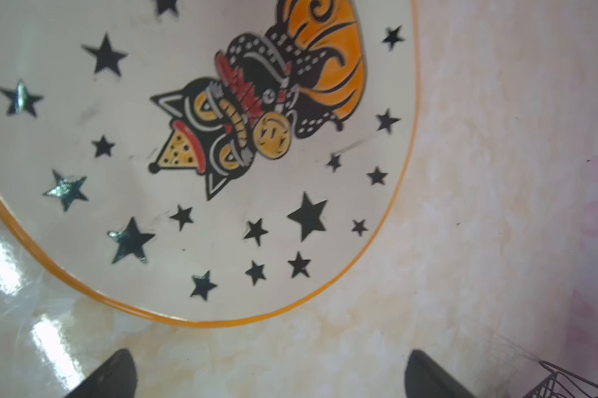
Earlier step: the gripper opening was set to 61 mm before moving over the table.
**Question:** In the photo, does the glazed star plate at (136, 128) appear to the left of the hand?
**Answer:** yes

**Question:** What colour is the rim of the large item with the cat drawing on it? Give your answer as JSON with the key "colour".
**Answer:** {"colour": "orange"}

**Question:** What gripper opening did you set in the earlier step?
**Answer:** The gripper opening was set to 61 mm.

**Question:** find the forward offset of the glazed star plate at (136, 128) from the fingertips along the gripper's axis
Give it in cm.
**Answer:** Roughly 6.4 centimetres ahead of the tips.

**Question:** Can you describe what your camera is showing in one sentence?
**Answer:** A pale plate decorated with a cartoon cat in a party hat lies on a glossy, cream-coloured mottled surface, with part of a dark wire object at the lower right.

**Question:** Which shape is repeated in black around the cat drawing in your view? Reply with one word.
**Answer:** Stars

